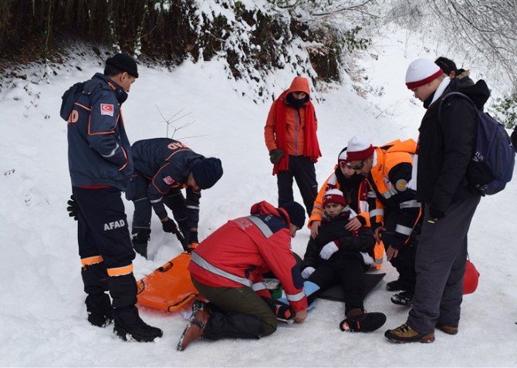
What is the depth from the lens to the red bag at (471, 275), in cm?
356.1
